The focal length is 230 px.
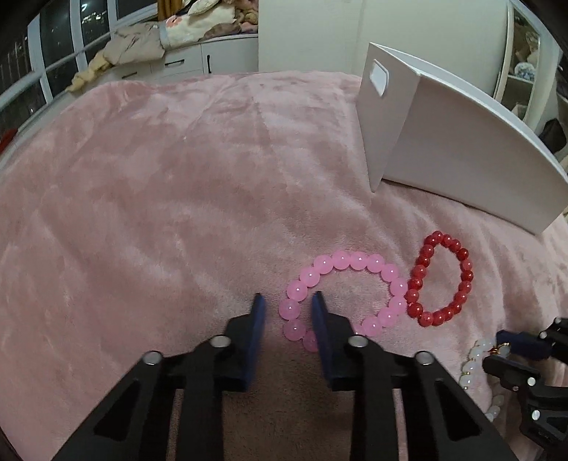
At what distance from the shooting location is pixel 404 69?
10.2 centimetres

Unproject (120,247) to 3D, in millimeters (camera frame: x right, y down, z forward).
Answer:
(-112, 10, 124)

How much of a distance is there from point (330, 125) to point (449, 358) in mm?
233

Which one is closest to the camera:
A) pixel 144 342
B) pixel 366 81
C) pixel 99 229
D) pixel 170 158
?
pixel 144 342

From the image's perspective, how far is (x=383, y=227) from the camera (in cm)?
15.2

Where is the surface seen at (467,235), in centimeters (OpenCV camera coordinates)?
(15.7, 0.1, 14.6)

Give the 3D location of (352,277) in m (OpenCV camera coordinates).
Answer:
(0.042, 0.029, 0.132)

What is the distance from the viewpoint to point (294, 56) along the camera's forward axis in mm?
705

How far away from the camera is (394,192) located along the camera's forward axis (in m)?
0.17

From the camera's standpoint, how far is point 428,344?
106mm

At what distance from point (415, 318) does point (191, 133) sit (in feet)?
0.82

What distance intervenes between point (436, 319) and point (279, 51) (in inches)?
38.12

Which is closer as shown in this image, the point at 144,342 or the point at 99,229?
the point at 144,342

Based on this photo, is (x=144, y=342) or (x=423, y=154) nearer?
(x=144, y=342)

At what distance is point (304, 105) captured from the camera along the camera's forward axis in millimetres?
243

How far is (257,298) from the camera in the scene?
0.11 m

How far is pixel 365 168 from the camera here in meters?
0.18

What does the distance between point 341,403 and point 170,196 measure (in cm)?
17.6

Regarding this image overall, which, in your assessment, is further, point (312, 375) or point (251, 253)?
point (251, 253)

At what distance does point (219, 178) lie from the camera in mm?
166

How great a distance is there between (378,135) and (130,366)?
9.23 inches

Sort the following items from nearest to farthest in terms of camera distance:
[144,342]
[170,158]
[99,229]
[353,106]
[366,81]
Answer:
[144,342] → [99,229] → [170,158] → [366,81] → [353,106]

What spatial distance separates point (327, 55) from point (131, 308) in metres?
0.98
